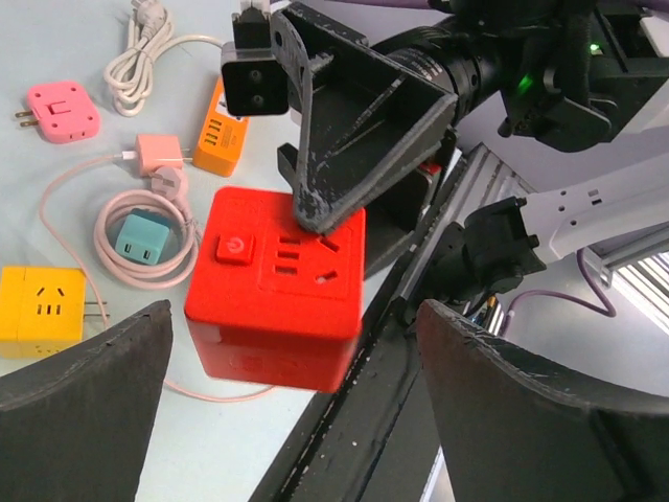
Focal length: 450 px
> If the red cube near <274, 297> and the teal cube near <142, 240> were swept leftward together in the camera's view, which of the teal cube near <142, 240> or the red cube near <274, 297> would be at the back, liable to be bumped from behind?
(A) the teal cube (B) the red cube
(B)
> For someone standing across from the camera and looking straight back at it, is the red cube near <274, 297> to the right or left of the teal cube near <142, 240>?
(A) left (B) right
(A)
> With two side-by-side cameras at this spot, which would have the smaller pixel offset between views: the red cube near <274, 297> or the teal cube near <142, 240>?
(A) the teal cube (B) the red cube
(A)
